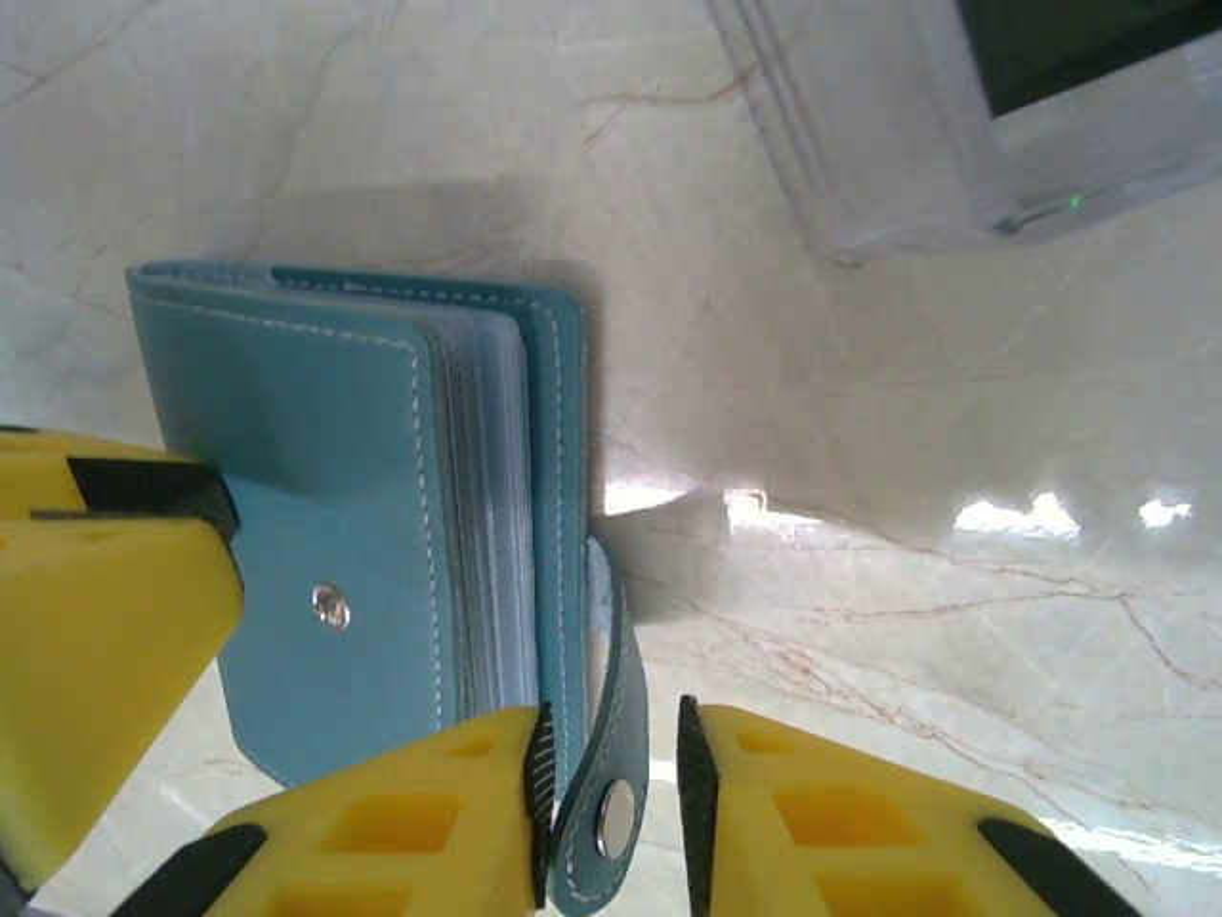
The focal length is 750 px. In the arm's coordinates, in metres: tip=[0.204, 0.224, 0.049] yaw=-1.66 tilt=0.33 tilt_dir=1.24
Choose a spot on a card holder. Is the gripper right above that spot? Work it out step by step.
Card holder: at (392, 421)
Going straight down, the gripper lands at: (688, 580)
Error right in the image: about -0.037 m
Error up in the image: about 0.034 m
Image right, in the arm's axes = (cos(yaw), sin(yaw)) = (cos(-1.66), sin(-1.66)) = (-0.089, -0.996)
Image up, in the arm's axes = (-sin(yaw), cos(yaw)) = (0.996, -0.089)
Move = error right * image right + error up * image up = -0.037 * (-0.089, -0.996) + 0.034 * (0.996, -0.089) = (0.037, 0.034) m
Goal = tip + move = (0.204, 0.224) + (0.037, 0.034) = (0.241, 0.258) m
Distance to move = sqrt(0.037^2 + 0.034^2) = 0.050 m
Lined up (within 0.02 m)? 0.050 >= 0.02, so no
